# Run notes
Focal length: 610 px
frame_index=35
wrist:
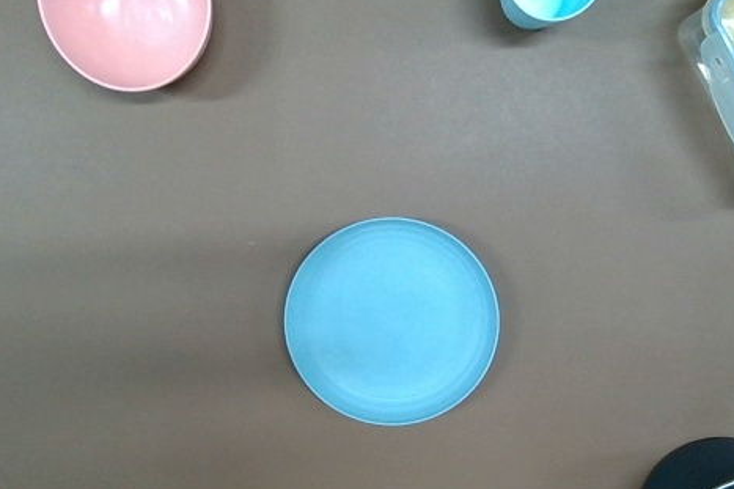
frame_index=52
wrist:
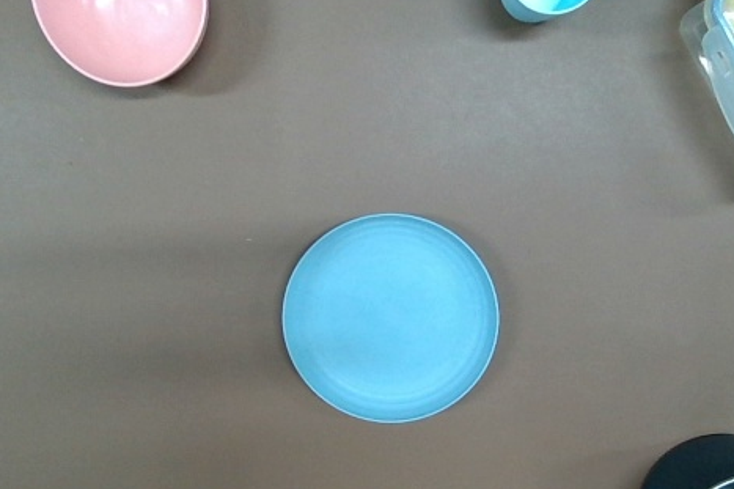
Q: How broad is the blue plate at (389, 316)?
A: 8.1 inches
